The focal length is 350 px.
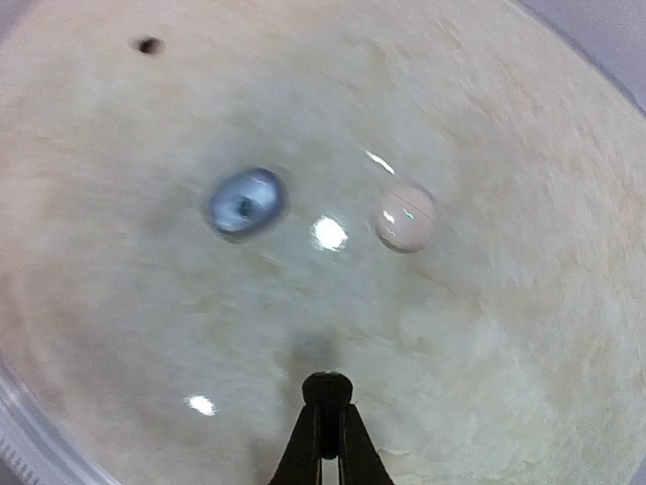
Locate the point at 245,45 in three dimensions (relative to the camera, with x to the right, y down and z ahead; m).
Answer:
(-0.078, -0.195, 0.300)

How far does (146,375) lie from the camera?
0.841 feet

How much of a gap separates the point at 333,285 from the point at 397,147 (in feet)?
0.424

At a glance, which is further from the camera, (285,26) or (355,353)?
(285,26)

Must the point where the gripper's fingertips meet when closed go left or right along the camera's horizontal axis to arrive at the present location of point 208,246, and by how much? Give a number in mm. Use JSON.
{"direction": "left", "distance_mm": 96}

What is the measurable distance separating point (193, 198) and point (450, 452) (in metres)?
0.315

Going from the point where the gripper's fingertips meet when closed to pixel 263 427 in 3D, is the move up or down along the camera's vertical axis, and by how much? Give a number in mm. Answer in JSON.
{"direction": "down", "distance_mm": 100}

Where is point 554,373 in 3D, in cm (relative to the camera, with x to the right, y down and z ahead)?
(21.7, 12.4, 25.8)

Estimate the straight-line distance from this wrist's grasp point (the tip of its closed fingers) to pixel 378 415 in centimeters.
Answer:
18.9

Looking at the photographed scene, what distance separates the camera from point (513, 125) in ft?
0.954

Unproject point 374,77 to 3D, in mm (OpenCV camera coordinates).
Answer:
(47, -153, 295)

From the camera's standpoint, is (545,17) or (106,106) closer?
(106,106)

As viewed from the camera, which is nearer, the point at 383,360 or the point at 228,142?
the point at 383,360

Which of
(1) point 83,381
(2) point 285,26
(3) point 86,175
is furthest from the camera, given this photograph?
(2) point 285,26

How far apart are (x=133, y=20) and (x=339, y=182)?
32.3 centimetres

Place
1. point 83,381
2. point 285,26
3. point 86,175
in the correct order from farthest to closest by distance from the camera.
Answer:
1. point 285,26
2. point 86,175
3. point 83,381

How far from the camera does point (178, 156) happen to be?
0.283m

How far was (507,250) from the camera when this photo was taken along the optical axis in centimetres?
27.4

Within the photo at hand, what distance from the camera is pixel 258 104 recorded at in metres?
0.290

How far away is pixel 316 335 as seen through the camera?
26.3 centimetres

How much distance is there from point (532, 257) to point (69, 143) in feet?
1.556

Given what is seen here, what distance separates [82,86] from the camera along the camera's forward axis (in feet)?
0.972

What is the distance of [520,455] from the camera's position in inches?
9.72

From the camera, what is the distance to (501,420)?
253 millimetres

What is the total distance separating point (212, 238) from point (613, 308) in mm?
400

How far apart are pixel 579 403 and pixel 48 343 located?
0.536 meters

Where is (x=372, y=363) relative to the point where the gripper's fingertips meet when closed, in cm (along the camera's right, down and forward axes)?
(3.7, 4.4, 16.7)
